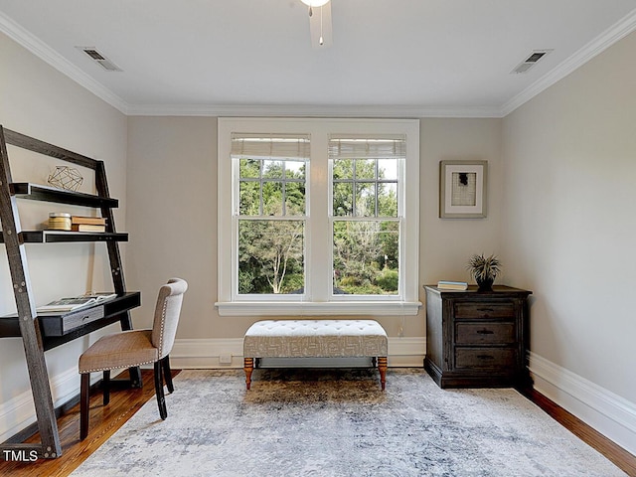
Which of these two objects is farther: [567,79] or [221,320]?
[221,320]

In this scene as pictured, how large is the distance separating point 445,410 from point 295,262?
194 centimetres

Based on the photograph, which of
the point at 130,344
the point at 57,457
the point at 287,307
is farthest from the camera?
the point at 287,307

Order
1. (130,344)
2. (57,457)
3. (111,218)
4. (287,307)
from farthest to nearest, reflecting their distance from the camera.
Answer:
(287,307), (111,218), (130,344), (57,457)

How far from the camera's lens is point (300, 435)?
2488 millimetres

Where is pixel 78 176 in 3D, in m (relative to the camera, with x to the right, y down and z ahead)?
(-1.92, -0.50, 3.01)

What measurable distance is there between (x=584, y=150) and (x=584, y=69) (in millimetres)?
583

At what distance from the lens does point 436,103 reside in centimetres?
375

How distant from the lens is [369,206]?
3984 mm

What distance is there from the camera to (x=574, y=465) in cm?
214

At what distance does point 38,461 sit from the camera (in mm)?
2191

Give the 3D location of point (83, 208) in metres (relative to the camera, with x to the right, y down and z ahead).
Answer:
(-1.97, -0.25, 3.17)

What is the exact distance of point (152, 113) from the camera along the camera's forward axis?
12.6 ft

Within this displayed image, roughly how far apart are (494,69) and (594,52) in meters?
0.64

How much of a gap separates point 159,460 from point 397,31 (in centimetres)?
301

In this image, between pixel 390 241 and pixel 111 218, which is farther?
pixel 390 241

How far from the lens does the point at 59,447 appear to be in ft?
7.32

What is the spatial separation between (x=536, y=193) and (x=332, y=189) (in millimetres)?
1876

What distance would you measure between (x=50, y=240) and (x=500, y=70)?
3.46 meters

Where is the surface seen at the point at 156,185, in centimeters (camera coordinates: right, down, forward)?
(-165, -54, 385)

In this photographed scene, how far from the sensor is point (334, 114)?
3879 millimetres

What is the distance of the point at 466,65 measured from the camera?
2.91 metres

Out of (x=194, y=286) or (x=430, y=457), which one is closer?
(x=430, y=457)
